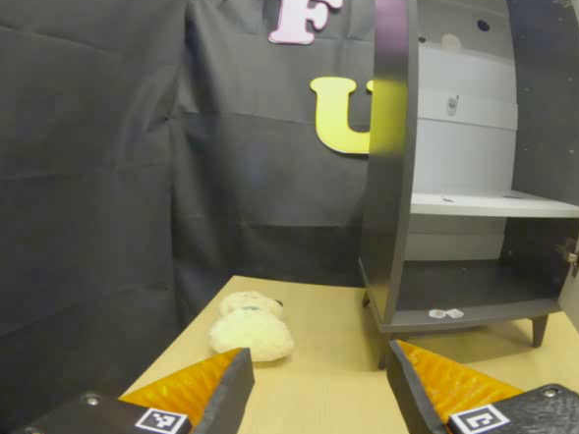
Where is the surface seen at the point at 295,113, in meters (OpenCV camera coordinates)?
(0.017, -0.410, 1.043)

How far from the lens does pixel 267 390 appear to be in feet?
1.455

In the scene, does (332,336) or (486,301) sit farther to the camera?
(332,336)

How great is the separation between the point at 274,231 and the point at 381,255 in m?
0.573

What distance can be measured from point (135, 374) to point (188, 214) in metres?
0.692

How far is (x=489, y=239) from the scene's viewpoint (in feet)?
2.127

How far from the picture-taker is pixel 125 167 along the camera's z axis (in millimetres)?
873

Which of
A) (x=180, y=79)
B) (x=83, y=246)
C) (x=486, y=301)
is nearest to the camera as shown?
(x=486, y=301)

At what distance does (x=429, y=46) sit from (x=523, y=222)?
20.68 inches

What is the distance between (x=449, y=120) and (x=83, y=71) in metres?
0.984

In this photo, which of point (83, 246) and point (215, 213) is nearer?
point (83, 246)

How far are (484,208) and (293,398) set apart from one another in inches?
17.52

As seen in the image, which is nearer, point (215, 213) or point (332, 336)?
point (332, 336)

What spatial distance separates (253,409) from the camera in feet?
1.289

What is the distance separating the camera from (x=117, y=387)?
79.2 cm

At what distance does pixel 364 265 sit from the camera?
67.7 cm

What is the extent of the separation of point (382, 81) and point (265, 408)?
699mm

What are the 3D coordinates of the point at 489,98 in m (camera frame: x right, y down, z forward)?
(0.488, -0.319, 0.604)

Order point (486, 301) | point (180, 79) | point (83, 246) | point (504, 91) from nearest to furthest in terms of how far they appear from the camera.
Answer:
1. point (486, 301)
2. point (504, 91)
3. point (83, 246)
4. point (180, 79)

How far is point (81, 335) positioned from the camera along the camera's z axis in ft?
2.306

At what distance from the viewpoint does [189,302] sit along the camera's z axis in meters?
1.114

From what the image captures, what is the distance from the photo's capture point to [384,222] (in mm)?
515

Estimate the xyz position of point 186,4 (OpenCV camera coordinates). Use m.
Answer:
(-0.465, -0.996, 0.985)
